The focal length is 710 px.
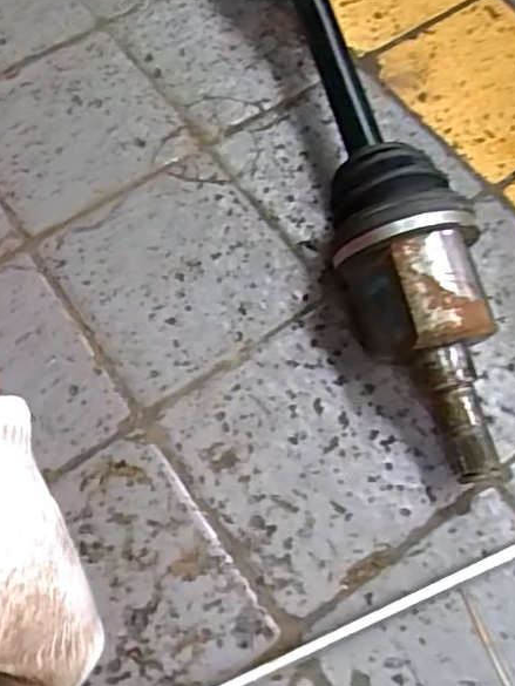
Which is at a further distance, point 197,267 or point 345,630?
point 197,267

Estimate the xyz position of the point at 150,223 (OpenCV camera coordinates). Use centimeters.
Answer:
(-7.7, -8.6, 50.4)

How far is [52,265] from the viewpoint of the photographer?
487mm

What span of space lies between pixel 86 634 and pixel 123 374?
0.242m

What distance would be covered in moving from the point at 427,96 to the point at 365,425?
27.5 cm

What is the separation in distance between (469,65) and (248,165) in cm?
20.9

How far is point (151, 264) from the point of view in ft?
1.615

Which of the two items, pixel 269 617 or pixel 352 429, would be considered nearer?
pixel 269 617

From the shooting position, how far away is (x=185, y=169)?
52.2 centimetres

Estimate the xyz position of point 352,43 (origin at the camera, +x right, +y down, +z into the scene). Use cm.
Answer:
(7.8, -24.7, 57.8)

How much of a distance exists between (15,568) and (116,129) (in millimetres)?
397

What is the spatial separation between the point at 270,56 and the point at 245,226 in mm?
160

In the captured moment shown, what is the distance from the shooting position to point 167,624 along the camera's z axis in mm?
410

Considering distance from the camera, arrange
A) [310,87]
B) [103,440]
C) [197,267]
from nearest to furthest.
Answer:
[103,440], [197,267], [310,87]

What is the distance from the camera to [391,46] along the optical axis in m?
0.579

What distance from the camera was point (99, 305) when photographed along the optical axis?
480 millimetres

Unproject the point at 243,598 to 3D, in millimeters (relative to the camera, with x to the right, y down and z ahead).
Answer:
(-9, 145, 418)

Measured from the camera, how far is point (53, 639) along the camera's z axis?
22.3 cm

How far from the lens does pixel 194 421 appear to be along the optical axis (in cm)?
45.4

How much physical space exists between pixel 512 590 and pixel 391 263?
0.199 m

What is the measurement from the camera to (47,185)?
1.684ft

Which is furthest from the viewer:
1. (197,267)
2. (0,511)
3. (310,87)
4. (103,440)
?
(310,87)

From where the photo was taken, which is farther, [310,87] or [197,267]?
[310,87]
